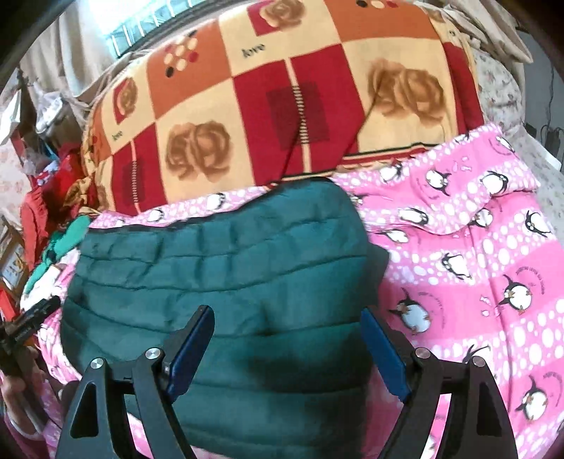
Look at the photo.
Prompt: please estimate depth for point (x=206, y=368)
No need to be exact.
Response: That's 0.14 m.

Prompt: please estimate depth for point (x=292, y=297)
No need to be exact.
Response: That's 0.16 m.

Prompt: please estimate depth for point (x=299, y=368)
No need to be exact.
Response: That's 0.13 m.

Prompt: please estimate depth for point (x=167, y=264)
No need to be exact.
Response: That's 0.21 m.

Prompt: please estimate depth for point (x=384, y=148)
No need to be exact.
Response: That's 0.37 m.

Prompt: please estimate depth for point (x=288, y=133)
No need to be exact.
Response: That's 0.40 m.

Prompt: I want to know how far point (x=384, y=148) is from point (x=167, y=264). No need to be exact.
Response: My estimate is 0.42 m.

